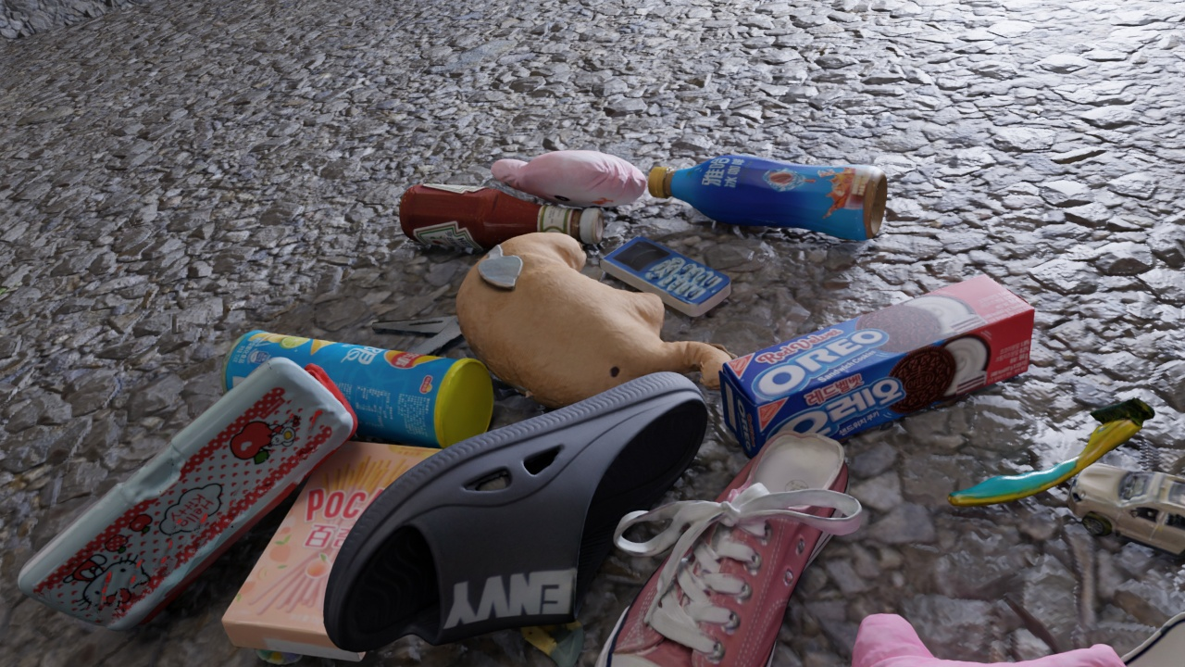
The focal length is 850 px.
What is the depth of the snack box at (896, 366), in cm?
58.0
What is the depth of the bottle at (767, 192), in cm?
78.2
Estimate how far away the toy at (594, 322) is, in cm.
64.4
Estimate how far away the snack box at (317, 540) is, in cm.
54.5
